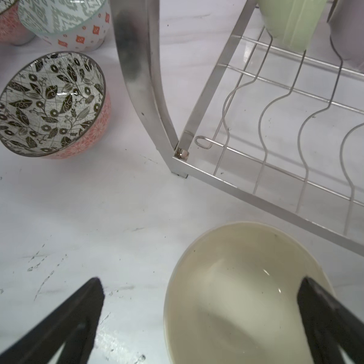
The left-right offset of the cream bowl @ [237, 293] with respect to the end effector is 1.5 inches right.
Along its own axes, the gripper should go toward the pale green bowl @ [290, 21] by 3.3 inches right and 4.6 inches up.
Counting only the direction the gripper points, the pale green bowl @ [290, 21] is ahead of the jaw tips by 6.0 inches.
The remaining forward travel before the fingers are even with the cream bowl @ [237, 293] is 2.4 inches.
